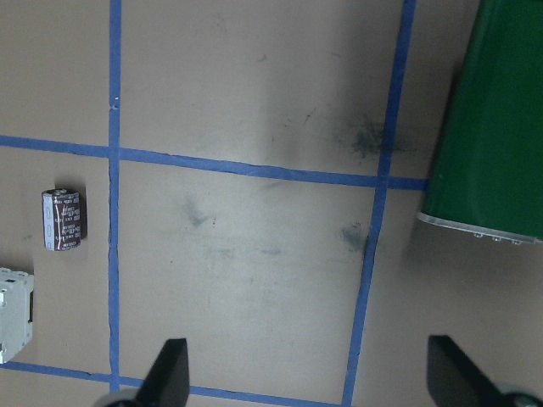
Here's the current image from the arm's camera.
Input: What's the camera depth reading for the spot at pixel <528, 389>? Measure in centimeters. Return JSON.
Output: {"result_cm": 38.6}
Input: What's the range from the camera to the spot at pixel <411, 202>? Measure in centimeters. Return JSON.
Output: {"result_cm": 35.1}
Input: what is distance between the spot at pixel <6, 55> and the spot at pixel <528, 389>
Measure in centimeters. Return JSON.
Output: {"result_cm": 58.2}
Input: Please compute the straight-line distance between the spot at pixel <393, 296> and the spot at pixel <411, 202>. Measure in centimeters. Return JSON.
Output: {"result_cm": 9.3}
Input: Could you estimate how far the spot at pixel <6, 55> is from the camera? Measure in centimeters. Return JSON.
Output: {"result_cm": 34.4}
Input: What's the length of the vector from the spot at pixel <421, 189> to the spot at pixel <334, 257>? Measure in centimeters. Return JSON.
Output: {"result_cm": 9.9}
